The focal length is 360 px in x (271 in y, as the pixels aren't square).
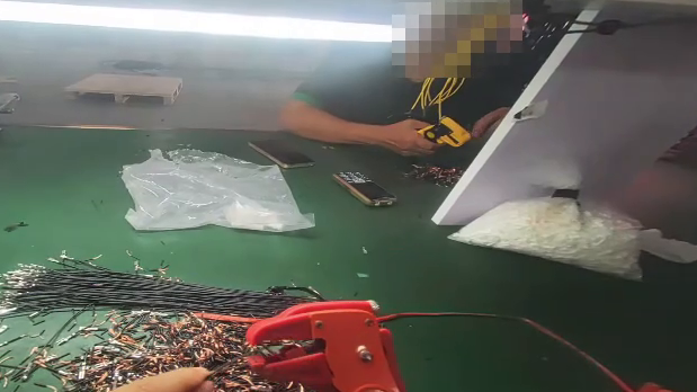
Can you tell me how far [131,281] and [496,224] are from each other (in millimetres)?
478

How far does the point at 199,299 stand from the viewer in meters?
0.314

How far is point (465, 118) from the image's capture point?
0.822 meters

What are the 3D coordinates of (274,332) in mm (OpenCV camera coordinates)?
(-35, 89, 169)

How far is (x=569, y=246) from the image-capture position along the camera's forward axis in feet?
1.806

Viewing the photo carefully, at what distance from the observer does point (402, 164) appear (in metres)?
0.851

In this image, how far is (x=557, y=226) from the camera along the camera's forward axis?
0.554m

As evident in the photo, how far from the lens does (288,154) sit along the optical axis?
794 millimetres

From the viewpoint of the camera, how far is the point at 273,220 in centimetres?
47.5

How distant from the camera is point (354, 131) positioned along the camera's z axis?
0.834 metres

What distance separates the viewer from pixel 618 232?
1.849 ft

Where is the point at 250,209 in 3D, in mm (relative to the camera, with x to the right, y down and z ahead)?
(-127, 23, 462)

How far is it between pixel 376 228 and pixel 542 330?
228 millimetres

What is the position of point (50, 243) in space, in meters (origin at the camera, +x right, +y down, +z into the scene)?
(-0.353, 0.074, 0.340)

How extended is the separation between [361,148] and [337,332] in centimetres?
77.4
